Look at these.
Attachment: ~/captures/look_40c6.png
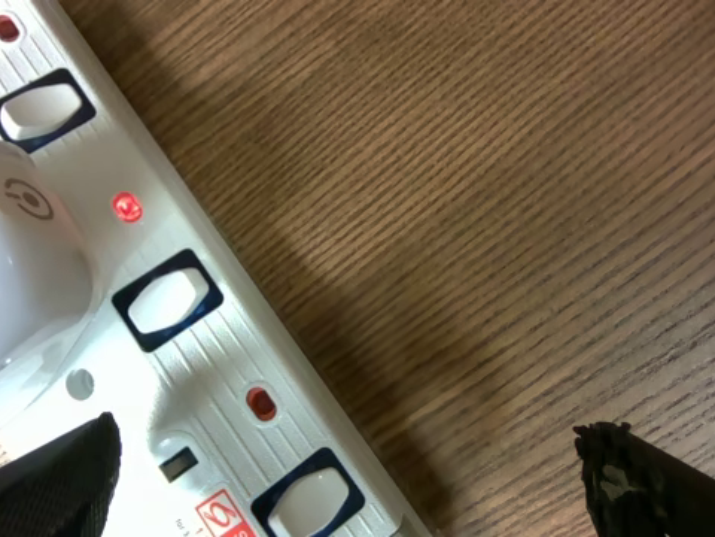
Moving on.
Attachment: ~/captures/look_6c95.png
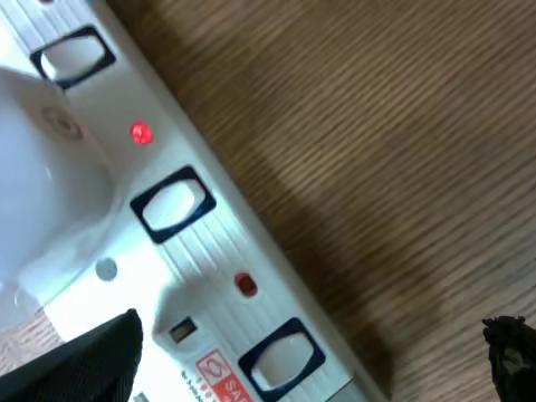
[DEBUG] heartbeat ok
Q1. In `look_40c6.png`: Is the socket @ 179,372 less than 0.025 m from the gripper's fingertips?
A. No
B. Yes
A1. A

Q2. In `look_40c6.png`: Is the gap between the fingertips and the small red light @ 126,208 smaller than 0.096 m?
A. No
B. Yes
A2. B

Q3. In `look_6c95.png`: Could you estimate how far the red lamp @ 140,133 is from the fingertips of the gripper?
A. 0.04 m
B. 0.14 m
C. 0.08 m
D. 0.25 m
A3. C

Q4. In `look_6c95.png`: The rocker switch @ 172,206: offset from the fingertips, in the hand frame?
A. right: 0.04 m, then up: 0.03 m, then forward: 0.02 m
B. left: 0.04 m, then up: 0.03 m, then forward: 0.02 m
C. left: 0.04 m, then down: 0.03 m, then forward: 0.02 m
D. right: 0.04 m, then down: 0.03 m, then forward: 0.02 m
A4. B

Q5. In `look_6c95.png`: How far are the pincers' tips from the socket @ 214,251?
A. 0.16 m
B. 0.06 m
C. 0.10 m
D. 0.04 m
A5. D

